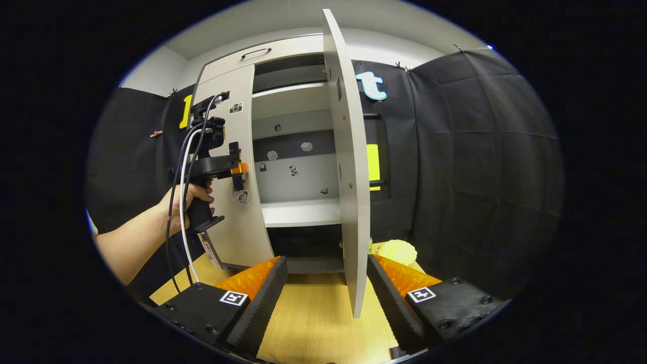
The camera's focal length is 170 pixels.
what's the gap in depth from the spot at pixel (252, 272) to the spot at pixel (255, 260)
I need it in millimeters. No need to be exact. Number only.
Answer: 389
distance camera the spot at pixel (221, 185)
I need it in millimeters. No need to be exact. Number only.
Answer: 428
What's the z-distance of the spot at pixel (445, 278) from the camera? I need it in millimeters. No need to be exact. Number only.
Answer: 713
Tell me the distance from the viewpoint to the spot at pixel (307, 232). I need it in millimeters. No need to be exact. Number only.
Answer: 740
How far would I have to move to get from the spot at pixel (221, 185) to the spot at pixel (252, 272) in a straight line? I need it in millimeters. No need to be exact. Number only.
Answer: 423
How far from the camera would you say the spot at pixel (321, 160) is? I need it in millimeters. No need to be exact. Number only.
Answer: 687
